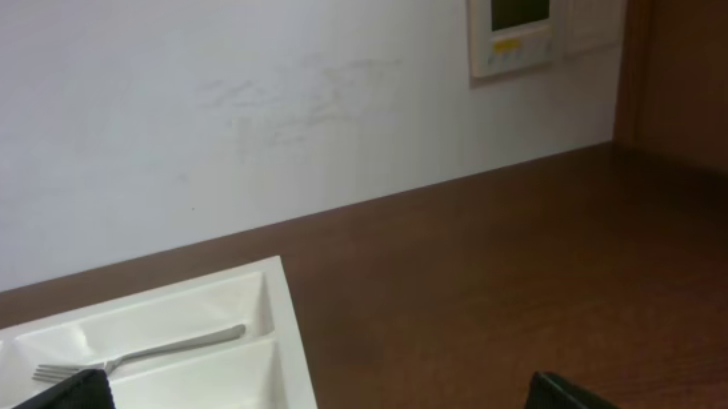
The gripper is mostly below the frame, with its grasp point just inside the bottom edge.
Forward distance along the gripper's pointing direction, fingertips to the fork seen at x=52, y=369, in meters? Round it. Something like 0.25 meters.
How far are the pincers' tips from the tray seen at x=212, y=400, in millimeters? 268 millimeters.
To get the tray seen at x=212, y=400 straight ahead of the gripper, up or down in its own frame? The gripper should go down.
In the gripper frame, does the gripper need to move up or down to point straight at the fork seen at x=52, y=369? Move the gripper down.
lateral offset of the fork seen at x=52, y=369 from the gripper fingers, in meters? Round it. My estimate is 0.25 meters to the left.
